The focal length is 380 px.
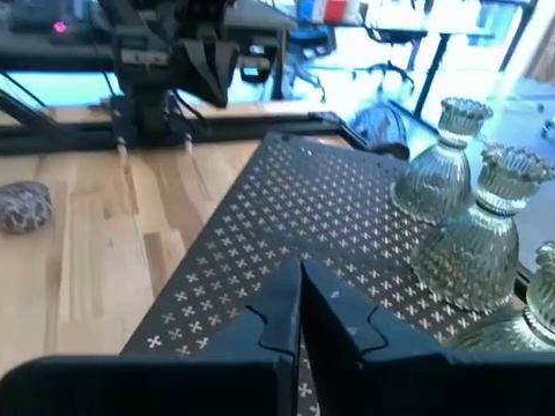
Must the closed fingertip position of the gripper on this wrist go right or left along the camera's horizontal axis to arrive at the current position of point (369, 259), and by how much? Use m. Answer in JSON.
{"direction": "right", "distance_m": 0.056}

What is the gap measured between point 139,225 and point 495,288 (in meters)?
0.38

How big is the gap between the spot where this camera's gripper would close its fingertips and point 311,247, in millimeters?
159

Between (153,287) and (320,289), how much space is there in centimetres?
34.2

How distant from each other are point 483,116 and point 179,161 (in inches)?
17.42

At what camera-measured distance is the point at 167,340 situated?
0.634 ft

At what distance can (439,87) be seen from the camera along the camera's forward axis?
4.07m

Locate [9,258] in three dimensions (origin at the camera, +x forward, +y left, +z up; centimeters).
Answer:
(39.1, 28.6, -5.4)

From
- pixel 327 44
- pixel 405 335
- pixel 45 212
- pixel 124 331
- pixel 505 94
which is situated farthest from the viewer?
pixel 505 94

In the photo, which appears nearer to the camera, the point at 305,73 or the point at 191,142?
the point at 191,142

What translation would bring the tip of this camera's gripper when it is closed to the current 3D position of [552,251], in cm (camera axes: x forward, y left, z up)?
(3.7, -9.8, 0.2)

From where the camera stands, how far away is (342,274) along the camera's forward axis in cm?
25.0

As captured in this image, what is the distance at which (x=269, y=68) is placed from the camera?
0.46m

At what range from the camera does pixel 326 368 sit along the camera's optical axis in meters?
0.08

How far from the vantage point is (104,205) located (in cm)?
48.3

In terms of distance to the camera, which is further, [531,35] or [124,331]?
[531,35]

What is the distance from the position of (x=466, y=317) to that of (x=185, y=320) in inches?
6.72

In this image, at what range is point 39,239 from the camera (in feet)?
1.37

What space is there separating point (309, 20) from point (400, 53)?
229.5 cm

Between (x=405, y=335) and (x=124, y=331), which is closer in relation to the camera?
(x=405, y=335)

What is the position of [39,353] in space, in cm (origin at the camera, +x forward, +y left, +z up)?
(31.3, 20.4, -12.4)

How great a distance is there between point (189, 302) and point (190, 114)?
53.0cm

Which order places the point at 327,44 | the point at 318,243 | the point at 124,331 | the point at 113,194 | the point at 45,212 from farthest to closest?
the point at 327,44, the point at 113,194, the point at 45,212, the point at 124,331, the point at 318,243

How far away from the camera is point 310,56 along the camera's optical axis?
3.37m

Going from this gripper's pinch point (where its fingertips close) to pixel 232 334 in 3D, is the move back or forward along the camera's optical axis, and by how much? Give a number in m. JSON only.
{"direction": "back", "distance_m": 0.046}

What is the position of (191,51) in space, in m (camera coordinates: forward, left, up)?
(0.375, 0.087, 0.158)

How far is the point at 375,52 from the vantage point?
13.237ft
